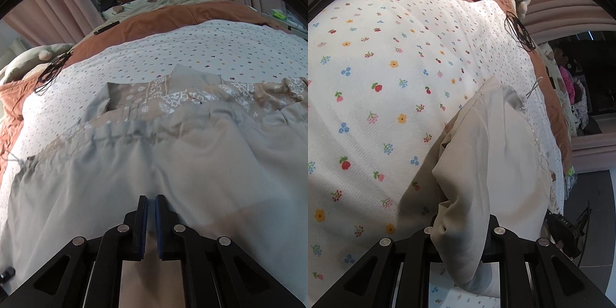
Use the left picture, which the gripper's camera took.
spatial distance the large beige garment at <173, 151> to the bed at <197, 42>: 0.307 meters
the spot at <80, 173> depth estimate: 0.133 meters
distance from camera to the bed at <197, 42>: 0.259 meters
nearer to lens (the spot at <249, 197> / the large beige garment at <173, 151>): the spot at <249, 197>
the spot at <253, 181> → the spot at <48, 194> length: 0.225 meters
